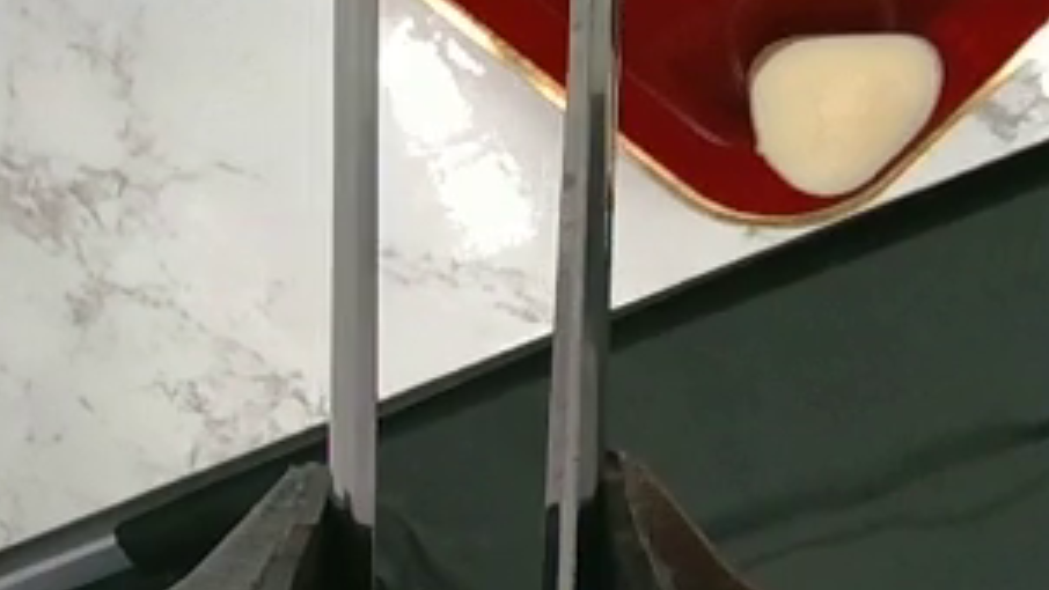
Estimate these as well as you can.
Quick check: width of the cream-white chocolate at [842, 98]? about 33 mm
